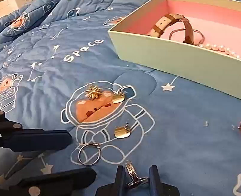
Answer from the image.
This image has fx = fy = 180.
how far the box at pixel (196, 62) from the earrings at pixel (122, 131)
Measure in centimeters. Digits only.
9.8
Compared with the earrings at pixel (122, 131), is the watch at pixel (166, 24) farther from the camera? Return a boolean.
True
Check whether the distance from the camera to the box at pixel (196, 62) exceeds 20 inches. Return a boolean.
False
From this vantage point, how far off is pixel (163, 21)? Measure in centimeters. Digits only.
19.2
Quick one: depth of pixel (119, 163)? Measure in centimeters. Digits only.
13.1
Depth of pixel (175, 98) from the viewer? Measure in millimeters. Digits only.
174
